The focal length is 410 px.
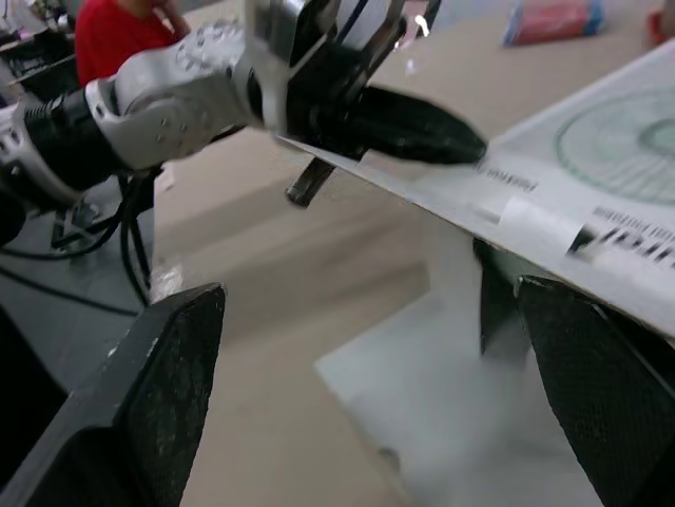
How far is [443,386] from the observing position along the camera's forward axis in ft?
0.69

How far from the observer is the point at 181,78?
0.800 feet

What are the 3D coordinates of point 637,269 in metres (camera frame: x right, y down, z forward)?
(0.096, 0.004, 0.133)

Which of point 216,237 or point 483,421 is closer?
point 483,421

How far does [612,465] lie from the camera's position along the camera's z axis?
67 millimetres

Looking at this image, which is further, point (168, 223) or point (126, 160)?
point (168, 223)

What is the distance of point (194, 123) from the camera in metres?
0.26

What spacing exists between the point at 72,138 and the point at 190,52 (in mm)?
89

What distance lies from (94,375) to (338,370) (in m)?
0.18

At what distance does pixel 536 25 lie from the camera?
549mm

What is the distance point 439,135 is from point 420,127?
1.0 centimetres

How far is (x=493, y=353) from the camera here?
0.22 m

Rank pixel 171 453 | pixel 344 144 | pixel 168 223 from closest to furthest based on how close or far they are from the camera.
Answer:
pixel 171 453 < pixel 344 144 < pixel 168 223

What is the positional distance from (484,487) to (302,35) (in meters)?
0.21

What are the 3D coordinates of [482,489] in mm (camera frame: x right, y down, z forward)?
(59, 96, 170)

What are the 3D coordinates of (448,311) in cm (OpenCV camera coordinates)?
(6.5, 3.2, 24.6)

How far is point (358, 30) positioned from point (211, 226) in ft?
0.79

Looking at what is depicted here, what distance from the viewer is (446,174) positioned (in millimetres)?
203

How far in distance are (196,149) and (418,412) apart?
8.46 inches

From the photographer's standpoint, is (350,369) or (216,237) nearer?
(350,369)

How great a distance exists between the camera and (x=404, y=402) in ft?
0.68

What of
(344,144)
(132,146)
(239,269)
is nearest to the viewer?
(344,144)

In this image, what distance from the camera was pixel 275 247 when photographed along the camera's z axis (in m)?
0.34
